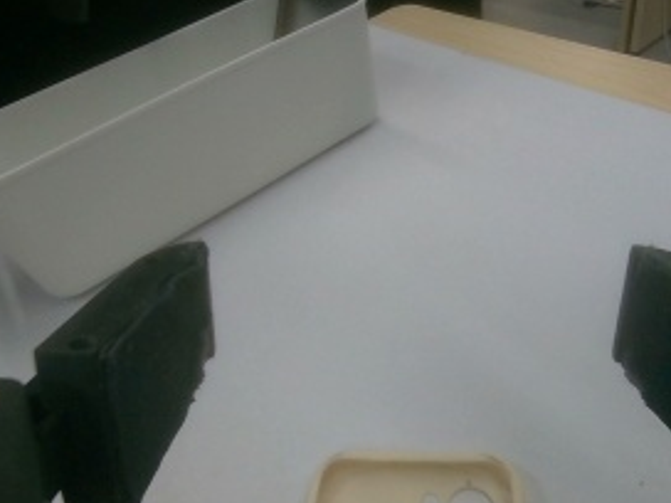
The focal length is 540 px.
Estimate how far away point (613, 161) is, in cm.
33.4
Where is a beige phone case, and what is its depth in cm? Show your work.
Position in the image: (415, 494)
Opposite edges: (312, 491), (521, 491)
Span in the image = 521 - 312 = 209 px
Real span ~ 8.1 cm
Depth = focal length * real span / span in the image = 540 * 8.1 / 209 = 20.9 cm
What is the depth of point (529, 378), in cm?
23.9
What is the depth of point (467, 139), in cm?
38.2
